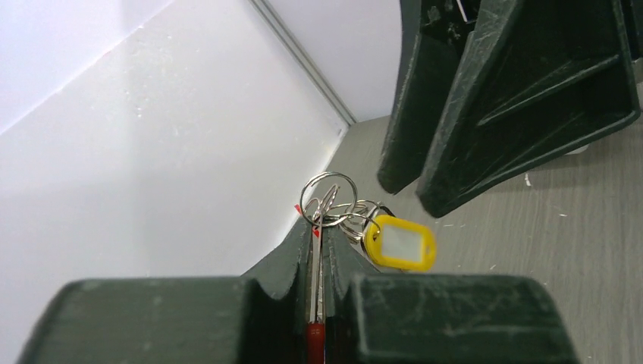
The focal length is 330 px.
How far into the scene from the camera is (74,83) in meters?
0.615

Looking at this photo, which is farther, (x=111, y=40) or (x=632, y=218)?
(x=111, y=40)

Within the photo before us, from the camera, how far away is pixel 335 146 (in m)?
1.060

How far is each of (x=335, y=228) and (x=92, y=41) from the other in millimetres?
746

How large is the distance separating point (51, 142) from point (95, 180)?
97 millimetres

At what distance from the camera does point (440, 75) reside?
154 mm

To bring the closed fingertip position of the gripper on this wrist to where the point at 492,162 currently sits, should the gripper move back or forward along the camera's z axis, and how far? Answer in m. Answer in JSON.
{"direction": "back", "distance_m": 0.028}

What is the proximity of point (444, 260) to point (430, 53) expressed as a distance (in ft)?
1.522

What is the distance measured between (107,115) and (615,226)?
864 millimetres

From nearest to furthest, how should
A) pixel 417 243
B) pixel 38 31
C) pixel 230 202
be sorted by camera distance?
pixel 417 243, pixel 38 31, pixel 230 202

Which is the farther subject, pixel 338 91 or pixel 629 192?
pixel 338 91

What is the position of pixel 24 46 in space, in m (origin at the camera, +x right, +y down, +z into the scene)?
(-0.521, -0.241, 0.570)

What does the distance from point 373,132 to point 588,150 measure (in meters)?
0.527

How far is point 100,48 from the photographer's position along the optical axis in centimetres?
64.3

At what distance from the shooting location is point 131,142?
67.6 cm

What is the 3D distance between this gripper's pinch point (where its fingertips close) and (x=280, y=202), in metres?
0.771

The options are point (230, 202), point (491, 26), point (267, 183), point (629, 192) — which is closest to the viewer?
point (491, 26)

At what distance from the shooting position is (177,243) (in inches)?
28.51

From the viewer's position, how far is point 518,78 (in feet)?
0.380

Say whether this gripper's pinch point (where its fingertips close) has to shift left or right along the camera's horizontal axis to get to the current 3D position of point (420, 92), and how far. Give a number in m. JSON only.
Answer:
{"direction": "right", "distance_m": 0.049}

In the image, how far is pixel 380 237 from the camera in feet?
0.465

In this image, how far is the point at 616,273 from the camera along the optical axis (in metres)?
0.391

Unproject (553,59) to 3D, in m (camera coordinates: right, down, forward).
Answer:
(0.084, -0.045, 0.117)

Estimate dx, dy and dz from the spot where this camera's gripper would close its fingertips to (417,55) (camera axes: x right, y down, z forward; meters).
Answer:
(0.047, -0.077, 0.000)

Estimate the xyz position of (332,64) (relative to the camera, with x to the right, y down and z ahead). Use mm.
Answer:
(33, -348, 955)

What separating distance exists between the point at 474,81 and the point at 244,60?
844mm

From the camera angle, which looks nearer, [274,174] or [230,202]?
[230,202]
